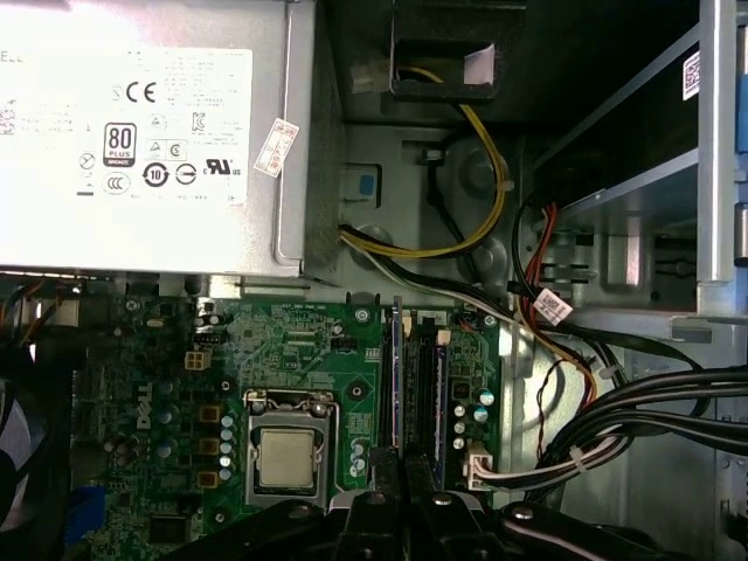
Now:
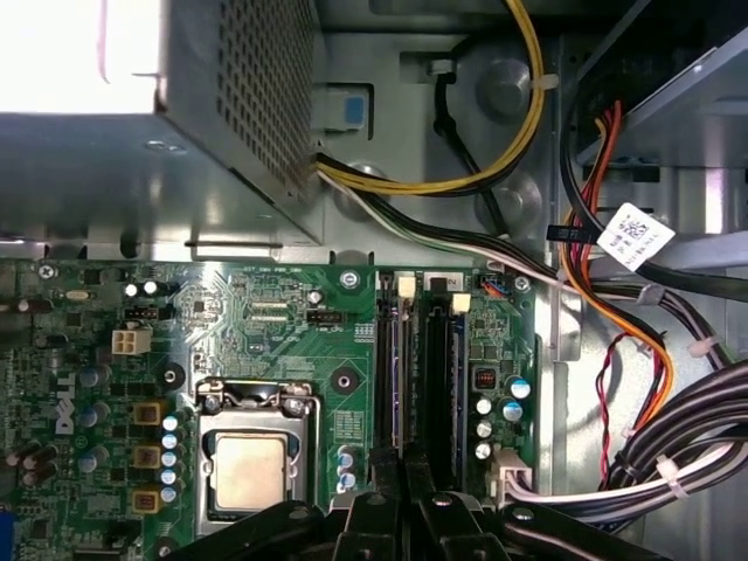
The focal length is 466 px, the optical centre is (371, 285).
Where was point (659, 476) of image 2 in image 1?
[571, 458]
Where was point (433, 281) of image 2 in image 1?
[424, 319]
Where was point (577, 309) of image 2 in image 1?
[531, 338]
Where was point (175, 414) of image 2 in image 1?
[229, 414]
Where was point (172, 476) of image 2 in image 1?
[228, 460]
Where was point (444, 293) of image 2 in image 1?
[432, 329]
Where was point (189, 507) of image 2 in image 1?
[239, 484]
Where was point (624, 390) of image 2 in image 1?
[565, 399]
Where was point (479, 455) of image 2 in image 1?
[456, 446]
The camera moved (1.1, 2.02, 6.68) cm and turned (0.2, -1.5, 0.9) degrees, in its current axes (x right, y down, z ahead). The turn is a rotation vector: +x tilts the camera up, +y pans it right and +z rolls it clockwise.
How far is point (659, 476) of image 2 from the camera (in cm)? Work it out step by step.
Match in image 1: (571, 458)
Lens distortion: small
Corrected for the turn = (571, 458) rotated by (-0.2, 1.5, -0.9) degrees = (589, 459)
Shift in x = 589 - 659 = -70 px
Pixels from centre = 589 - 371 = 218 px
Depth = (focal length * move right - pixels from centre * move ahead) / shift = (466 * 1.1 - 218 * 6.68) / (-70) = (512.6 - 1456.24) / (-70) = -943.64 / (-70) = 13.5 cm
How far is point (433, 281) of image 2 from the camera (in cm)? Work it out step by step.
Match in image 1: (424, 319)
Lens distortion: small
Corrected for the turn = (424, 319) rotated by (-0.2, 1.5, -0.9) degrees = (437, 320)
Shift in y = 320 - 281 = 39 px
Pixels from centre = 320 - 285 = 35 px
Depth = (focal length * move down - pixels from centre * move ahead) / shift = (466 * 2.02 - 35 * 6.68) / 39 = (941.32 - 233.8) / 39 = 707.52 / 39 = 18.1 cm
